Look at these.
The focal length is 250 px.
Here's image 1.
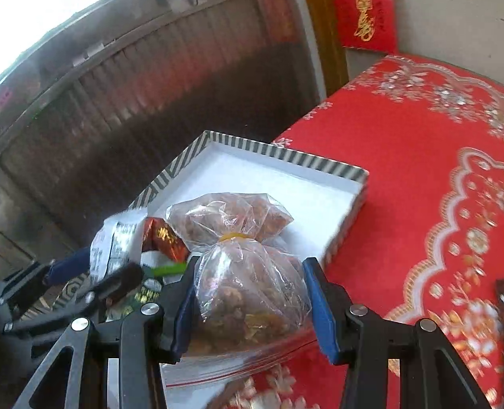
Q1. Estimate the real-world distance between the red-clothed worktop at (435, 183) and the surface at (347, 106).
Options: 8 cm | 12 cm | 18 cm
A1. 18 cm

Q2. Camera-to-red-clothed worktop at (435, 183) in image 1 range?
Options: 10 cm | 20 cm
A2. 20 cm

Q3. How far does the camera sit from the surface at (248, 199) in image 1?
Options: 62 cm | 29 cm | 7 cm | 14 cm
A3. 14 cm

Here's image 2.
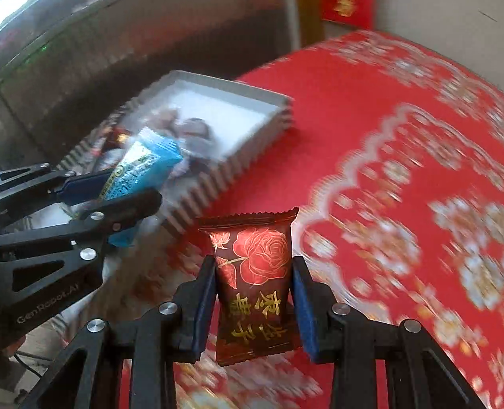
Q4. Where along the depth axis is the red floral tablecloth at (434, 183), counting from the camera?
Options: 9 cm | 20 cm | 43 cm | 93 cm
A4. 20 cm

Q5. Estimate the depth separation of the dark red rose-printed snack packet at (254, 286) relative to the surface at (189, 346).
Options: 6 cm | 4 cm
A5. 4 cm

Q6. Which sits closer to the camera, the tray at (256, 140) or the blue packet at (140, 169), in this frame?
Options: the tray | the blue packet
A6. the blue packet

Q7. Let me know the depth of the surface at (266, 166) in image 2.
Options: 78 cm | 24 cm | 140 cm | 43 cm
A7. 24 cm

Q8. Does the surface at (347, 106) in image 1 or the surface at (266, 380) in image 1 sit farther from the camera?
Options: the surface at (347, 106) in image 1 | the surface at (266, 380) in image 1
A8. the surface at (347, 106) in image 1

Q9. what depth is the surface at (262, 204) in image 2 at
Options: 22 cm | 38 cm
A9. 22 cm

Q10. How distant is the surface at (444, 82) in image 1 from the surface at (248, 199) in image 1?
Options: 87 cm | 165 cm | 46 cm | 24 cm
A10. 46 cm

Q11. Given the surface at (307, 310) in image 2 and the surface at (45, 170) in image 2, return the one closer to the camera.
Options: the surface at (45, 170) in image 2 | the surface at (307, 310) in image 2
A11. the surface at (307, 310) in image 2

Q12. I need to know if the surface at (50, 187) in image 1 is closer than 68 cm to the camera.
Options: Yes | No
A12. Yes

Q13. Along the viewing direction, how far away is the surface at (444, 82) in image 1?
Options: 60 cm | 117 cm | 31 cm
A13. 31 cm

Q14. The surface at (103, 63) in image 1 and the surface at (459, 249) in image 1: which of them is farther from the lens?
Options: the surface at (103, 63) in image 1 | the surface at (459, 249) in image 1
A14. the surface at (103, 63) in image 1

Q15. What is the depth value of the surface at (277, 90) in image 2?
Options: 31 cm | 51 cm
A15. 31 cm

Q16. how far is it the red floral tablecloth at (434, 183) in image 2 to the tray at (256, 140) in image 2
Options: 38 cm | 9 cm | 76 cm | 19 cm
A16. 19 cm

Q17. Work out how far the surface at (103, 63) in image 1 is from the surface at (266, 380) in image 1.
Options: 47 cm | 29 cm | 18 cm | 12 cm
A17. 47 cm

